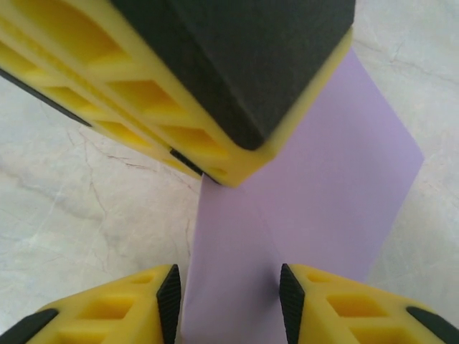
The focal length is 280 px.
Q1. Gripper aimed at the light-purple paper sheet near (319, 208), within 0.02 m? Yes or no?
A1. No.

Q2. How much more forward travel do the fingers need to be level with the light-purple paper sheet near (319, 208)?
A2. 3.5 cm.

